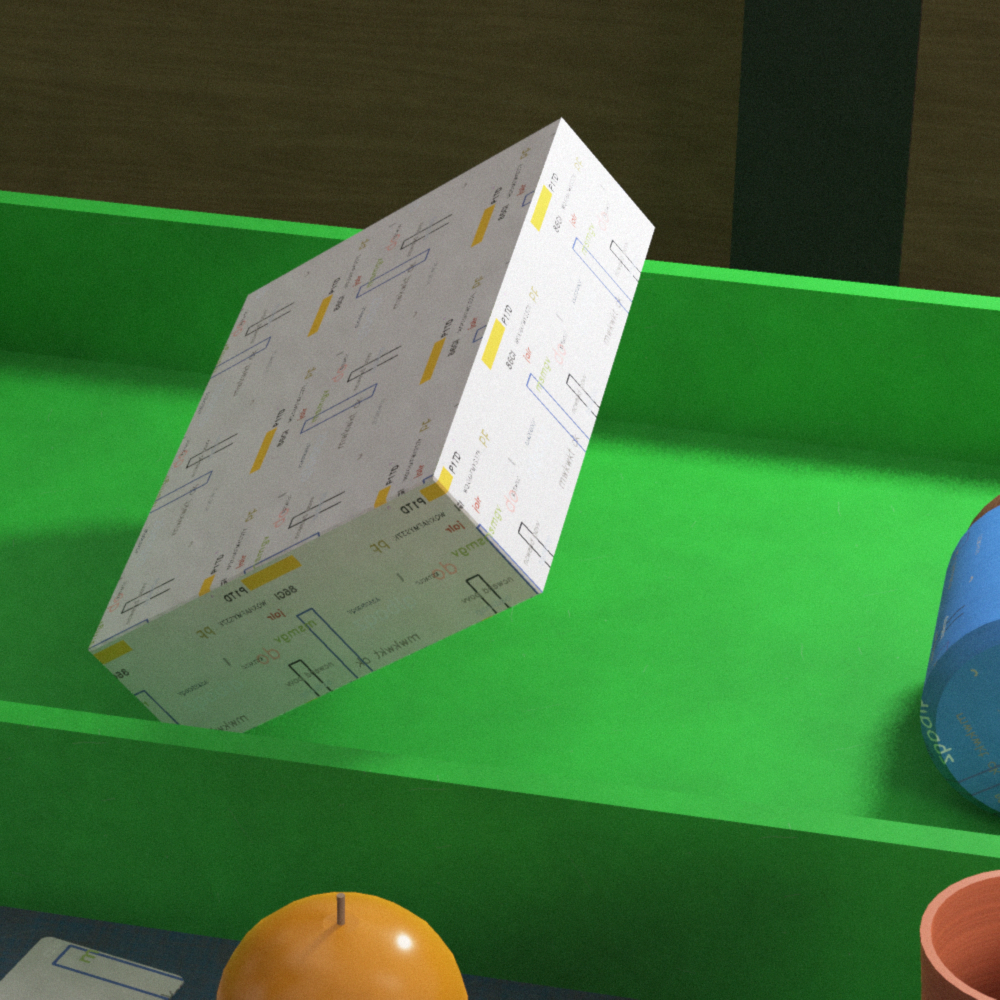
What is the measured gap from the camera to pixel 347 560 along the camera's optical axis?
1.114 m

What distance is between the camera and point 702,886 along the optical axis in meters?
1.066

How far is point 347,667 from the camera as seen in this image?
1.146 m

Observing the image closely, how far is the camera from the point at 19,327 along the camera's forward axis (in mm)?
1477

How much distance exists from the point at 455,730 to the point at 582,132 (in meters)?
2.454

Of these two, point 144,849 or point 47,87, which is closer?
point 144,849

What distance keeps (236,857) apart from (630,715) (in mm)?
195

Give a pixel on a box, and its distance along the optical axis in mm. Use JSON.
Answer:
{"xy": [383, 443], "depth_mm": 1128}

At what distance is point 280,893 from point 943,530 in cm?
37.8

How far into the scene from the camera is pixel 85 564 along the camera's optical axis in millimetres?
1323

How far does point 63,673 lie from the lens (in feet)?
4.112

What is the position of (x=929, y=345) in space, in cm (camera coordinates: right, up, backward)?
(17.8, 6.4, -138.8)

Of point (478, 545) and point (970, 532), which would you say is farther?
point (970, 532)

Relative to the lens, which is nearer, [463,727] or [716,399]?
[463,727]

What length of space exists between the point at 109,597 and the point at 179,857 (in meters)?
0.218

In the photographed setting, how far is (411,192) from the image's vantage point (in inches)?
145.40

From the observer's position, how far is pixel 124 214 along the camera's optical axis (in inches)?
56.71

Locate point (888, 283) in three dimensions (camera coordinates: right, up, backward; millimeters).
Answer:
(353, 197, -3043)
